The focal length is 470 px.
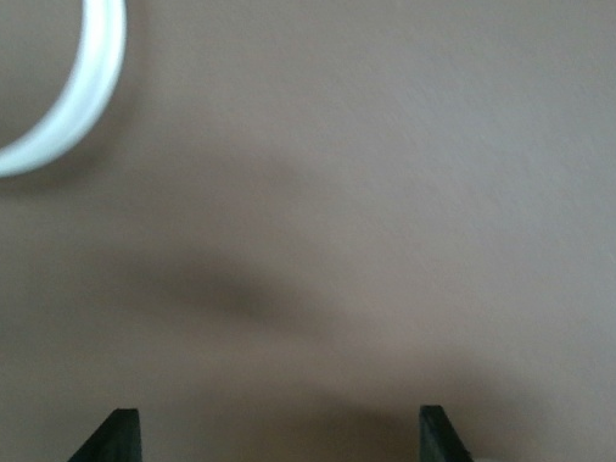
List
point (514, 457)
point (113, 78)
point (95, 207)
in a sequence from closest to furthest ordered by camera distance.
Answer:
point (113, 78), point (95, 207), point (514, 457)

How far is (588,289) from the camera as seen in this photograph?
25.3cm

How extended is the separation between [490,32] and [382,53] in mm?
52

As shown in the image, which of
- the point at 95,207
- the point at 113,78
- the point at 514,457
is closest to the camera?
the point at 113,78

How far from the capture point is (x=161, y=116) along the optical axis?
0.231 meters

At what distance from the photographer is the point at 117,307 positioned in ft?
0.825

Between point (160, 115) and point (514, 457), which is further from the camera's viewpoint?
point (514, 457)

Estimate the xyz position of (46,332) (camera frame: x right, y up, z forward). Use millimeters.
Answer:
(-141, -55, 254)

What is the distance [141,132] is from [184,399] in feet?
0.481

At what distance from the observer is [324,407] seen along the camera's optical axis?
0.265m

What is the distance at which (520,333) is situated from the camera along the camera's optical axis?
257 mm

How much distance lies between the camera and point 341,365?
260mm

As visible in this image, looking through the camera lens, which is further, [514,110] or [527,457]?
[527,457]

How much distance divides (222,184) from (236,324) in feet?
0.248

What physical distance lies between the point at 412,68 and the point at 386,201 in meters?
0.066

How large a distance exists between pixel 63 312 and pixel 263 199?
12.4cm

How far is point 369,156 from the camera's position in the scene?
0.237 metres

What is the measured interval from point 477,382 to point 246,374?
13.0cm

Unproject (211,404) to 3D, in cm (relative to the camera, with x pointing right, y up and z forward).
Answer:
(-5.5, -9.7, 26.4)

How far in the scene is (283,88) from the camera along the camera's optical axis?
0.754 ft

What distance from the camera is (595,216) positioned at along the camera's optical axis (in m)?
0.245

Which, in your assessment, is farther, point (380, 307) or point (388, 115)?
point (380, 307)

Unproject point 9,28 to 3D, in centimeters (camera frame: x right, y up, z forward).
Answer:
(-14.0, 9.5, 22.3)
